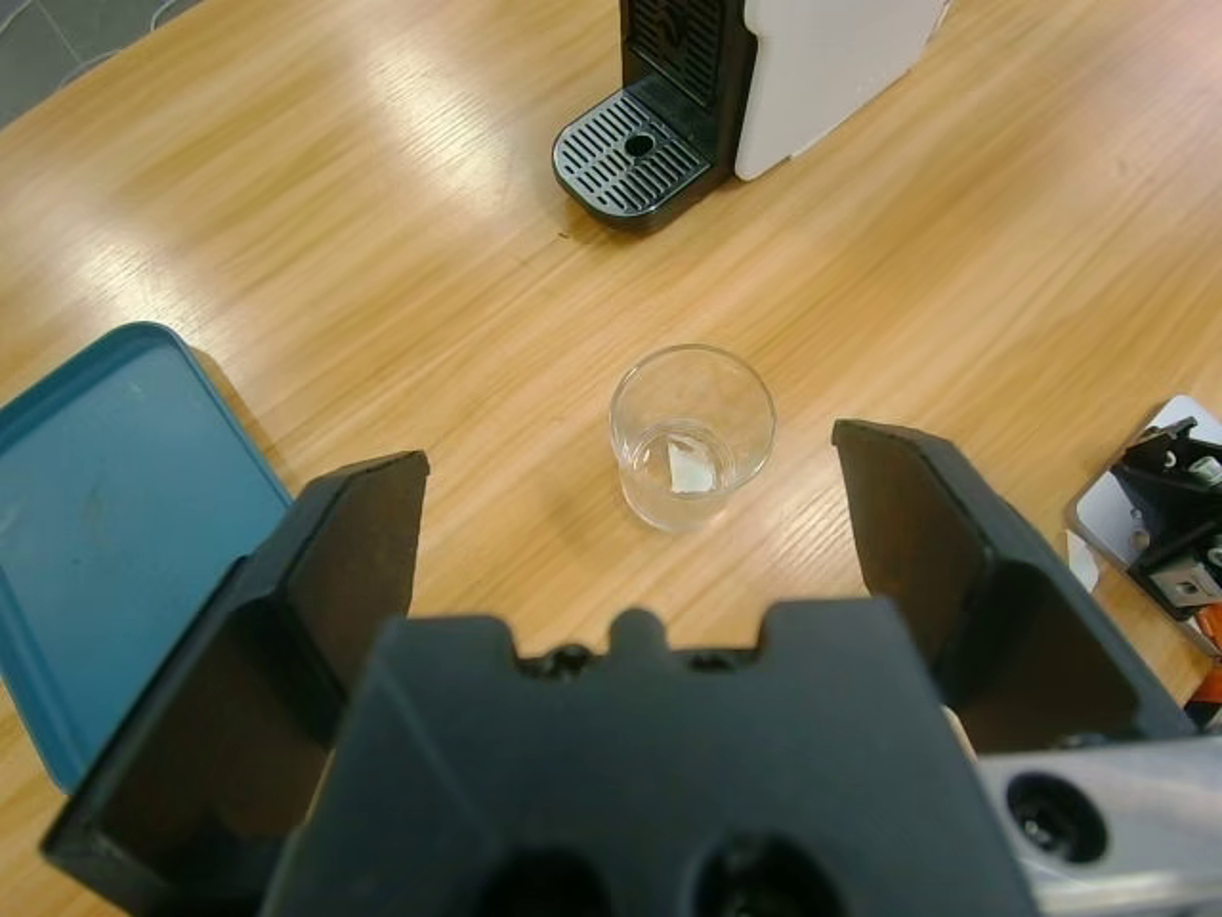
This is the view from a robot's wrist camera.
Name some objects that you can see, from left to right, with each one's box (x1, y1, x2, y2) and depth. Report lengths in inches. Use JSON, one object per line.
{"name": "blue plastic tray", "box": [0, 323, 290, 791], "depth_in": 12.7}
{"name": "black and white coffee machine", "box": [554, 0, 947, 231], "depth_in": 12.1}
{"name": "clear glass cup", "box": [609, 344, 777, 531], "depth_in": 12.8}
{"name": "black metal mechanical device", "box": [1111, 418, 1222, 621], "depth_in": 11.3}

